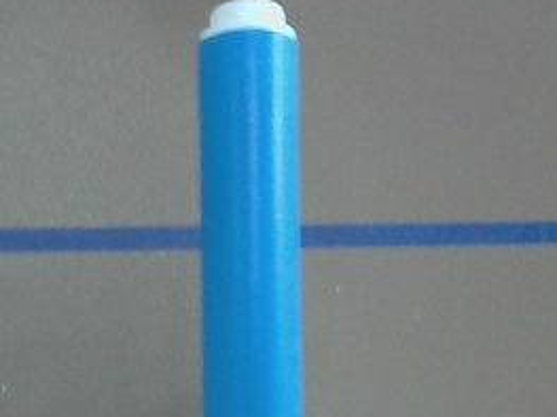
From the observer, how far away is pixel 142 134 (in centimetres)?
35.0

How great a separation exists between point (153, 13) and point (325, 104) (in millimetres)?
71

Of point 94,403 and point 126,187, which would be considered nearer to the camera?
point 126,187

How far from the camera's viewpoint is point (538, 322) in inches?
16.46

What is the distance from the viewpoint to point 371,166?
37.4cm

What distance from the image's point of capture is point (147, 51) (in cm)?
33.8

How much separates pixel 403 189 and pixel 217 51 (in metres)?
0.256

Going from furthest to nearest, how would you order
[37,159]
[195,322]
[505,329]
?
[505,329] → [195,322] → [37,159]

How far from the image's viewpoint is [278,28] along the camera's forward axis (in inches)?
5.15

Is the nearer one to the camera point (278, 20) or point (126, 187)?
point (278, 20)

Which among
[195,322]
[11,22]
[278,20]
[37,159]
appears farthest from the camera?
[195,322]

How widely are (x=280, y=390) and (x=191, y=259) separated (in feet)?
0.808

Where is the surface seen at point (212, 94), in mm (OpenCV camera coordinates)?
(-9, -15, 132)

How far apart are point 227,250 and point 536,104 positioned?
0.270 m

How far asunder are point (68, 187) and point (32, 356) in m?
0.074

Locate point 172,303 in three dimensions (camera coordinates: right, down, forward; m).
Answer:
(-0.042, 0.037, 0.381)

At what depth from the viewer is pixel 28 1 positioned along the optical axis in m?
0.323

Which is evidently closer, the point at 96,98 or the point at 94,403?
the point at 96,98

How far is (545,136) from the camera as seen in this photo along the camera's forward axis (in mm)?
383

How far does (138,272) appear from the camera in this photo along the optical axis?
1.222 feet

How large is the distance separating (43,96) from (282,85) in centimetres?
22.3

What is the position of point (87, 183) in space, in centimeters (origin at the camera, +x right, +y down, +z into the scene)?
(-7.0, -0.9, 35.4)

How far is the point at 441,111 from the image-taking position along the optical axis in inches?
14.60
